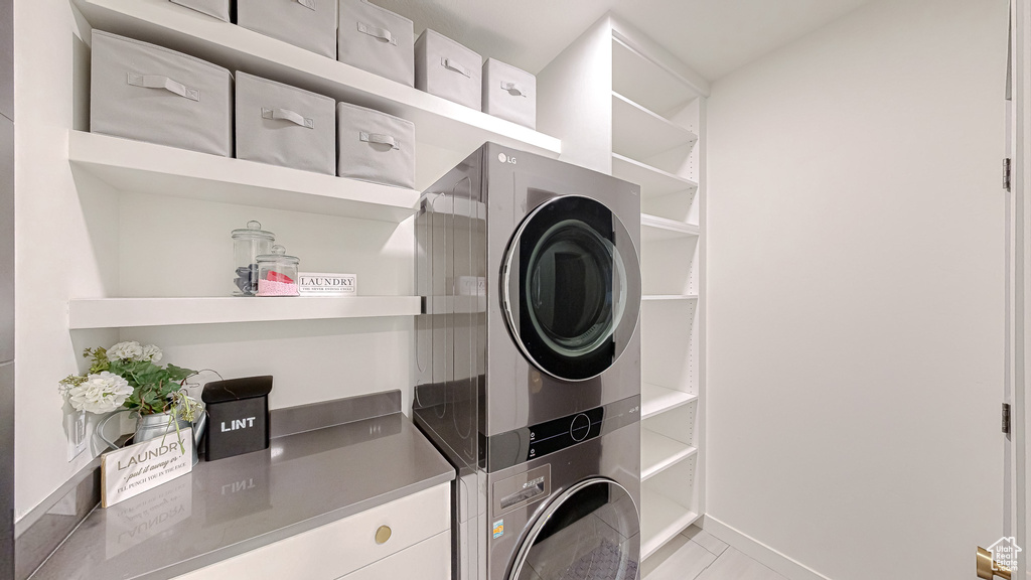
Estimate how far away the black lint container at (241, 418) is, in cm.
115.1
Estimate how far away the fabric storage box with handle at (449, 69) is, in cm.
136.6
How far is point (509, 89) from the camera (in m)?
1.52
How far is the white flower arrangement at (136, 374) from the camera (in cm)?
97.1
